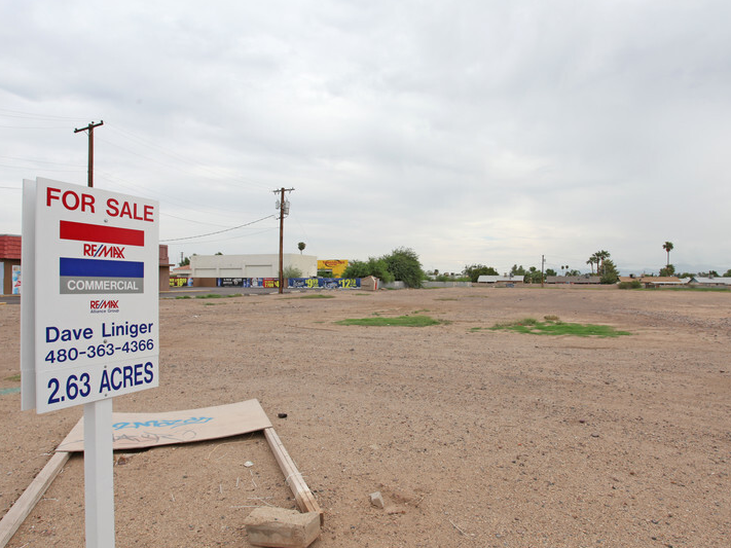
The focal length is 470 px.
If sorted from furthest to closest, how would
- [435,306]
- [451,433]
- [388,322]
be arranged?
[435,306]
[388,322]
[451,433]

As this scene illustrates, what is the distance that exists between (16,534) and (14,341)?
1187cm

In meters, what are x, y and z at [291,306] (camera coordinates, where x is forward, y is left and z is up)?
(28.65, 4.54, -2.06)

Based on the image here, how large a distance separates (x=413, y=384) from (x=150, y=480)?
15.2 feet

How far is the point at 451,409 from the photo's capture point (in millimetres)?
6316

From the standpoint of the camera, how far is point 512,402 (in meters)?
6.68

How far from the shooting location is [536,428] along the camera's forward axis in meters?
5.52

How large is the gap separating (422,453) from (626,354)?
8.35 meters

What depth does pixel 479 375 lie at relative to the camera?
852 centimetres

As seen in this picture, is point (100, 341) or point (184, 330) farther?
point (184, 330)

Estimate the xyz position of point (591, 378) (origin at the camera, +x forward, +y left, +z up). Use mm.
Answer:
(8265, -4020, -1874)

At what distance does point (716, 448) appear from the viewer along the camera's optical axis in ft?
16.0

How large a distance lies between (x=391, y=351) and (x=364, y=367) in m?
2.25

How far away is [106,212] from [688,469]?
526cm

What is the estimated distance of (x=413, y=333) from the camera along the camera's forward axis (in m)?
15.4

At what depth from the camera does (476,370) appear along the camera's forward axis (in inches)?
354

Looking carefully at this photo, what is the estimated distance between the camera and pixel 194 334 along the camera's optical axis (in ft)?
48.5

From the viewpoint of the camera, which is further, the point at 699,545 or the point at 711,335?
the point at 711,335

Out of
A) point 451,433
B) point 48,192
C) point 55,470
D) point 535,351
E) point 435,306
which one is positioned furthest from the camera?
point 435,306

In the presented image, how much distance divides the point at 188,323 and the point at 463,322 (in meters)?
11.1

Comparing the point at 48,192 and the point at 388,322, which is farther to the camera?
the point at 388,322

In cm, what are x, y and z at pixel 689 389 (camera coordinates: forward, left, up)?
(749, -522, -186)

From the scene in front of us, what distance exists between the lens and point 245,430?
5197 millimetres
